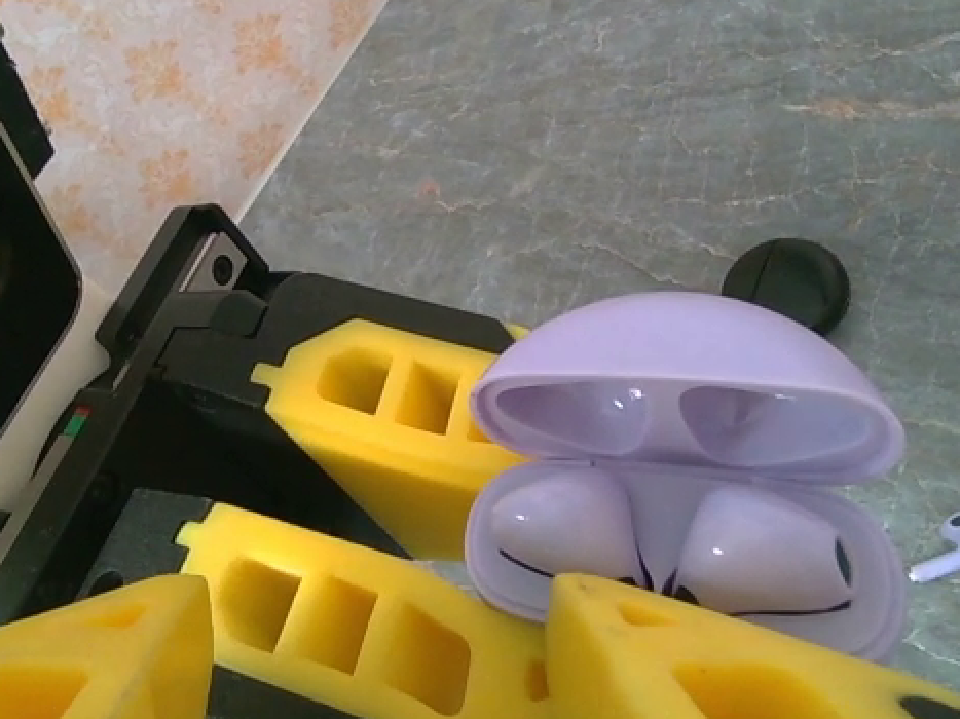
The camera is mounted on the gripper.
in-hand camera vertical offset from the gripper axis to the open lid at (x=687, y=387)	3 cm up
gripper lateral delta to the black round puck at (x=790, y=278)	17 cm to the right
measured fingertip distance to the loose lilac earbud at (x=954, y=541)	27 cm
the open lid at (x=687, y=387) lateral side relative to the gripper	Right
fingertip plane to the black round puck at (x=790, y=278)	24 cm
